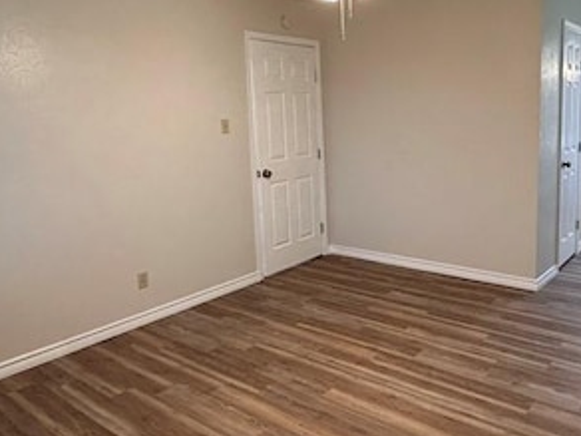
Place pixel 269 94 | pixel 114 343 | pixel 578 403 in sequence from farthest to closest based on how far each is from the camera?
pixel 269 94, pixel 114 343, pixel 578 403

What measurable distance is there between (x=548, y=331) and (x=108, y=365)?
277 cm

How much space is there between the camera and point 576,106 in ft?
14.4

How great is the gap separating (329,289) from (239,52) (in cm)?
209

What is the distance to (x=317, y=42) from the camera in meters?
4.91

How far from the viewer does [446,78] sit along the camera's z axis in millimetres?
4161

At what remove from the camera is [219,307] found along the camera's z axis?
417 centimetres

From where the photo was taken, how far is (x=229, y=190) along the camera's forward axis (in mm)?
4375

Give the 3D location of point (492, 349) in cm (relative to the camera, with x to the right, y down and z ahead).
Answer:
(125, 80, 312)

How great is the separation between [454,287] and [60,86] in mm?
3200

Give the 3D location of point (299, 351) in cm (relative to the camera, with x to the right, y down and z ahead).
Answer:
(8, 83, 334)

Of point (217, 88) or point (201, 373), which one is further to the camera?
point (217, 88)

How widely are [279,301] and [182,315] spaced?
2.42 feet

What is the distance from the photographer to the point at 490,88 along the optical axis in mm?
3915

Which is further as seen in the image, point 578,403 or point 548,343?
point 548,343

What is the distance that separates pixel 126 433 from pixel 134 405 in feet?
0.79

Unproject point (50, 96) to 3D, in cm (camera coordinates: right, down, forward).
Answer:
(-142, -75, 332)

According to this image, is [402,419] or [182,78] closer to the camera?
[402,419]

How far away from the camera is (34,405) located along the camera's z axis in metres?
2.99

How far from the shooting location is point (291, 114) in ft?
15.7

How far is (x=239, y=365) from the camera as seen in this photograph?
3.23 meters

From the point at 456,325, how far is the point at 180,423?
1.86 meters

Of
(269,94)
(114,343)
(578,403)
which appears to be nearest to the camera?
(578,403)
